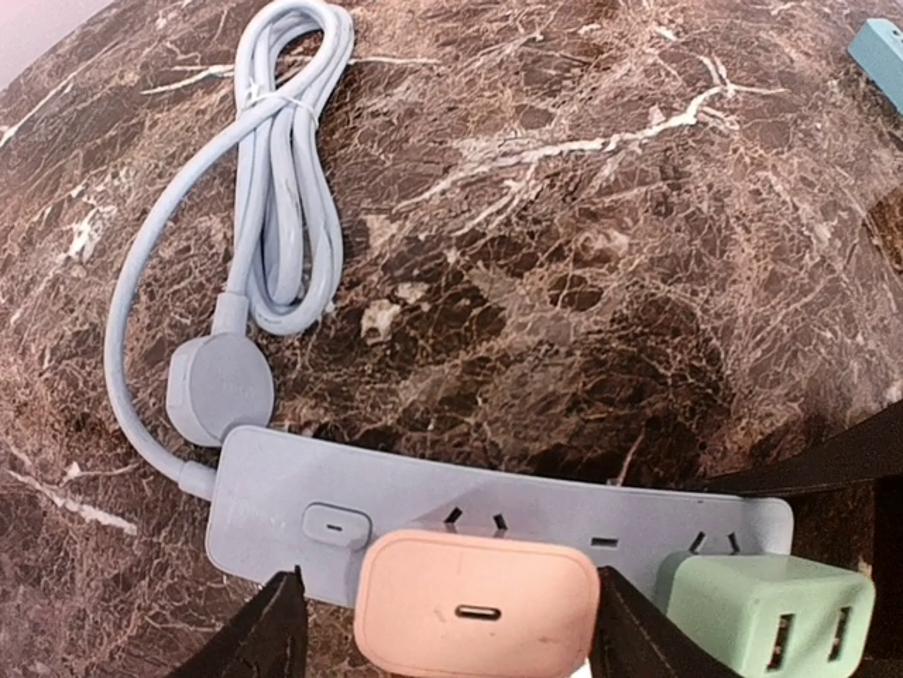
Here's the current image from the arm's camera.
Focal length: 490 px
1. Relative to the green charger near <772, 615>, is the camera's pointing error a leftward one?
yes
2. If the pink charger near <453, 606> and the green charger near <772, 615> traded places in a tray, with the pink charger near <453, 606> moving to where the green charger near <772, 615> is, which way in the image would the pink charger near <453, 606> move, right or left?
right
